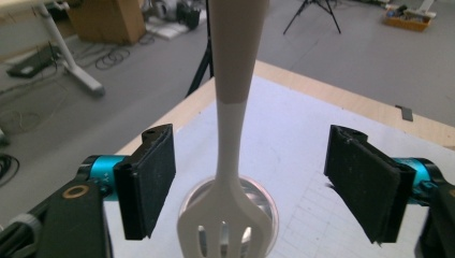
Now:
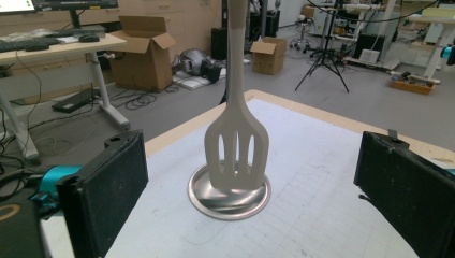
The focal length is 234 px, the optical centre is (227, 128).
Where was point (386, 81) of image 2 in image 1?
[381, 17]
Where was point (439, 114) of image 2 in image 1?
[432, 55]
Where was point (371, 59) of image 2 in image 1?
out of view
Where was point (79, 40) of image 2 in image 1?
out of view
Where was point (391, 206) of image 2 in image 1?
on the gripper
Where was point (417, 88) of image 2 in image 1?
[413, 25]
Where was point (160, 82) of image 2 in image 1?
[131, 33]
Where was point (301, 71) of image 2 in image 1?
[289, 9]
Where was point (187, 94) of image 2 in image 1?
[164, 45]
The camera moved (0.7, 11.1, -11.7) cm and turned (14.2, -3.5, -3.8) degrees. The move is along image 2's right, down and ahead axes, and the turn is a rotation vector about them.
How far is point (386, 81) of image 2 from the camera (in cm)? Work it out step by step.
Same point in image 1: (381, 17)
Lens distortion: small
Without the rotation = (381, 17) rotated by (-14.2, 3.5, 3.8) degrees = (394, 89)
Disparity in x = 394 - 386 = 8 px, too small to triangulate
Depth: about 283.6 cm
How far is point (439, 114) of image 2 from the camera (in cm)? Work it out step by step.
Same point in image 1: (432, 55)
Lens distortion: small
Without the rotation = (432, 55) rotated by (-14.2, 3.5, 3.8) degrees = (452, 127)
Disparity in x = 452 - 439 = 13 px
Pixels from centre = 452 - 227 = 225 px
Depth = (focal length * move right - pixels from centre * move ahead) / disparity = (234 * 0.7 - 225 * (-11.7)) / 13 = (163.8 - (-2632.5)) / 13 = 2796.3 / 13 = 215.1 cm
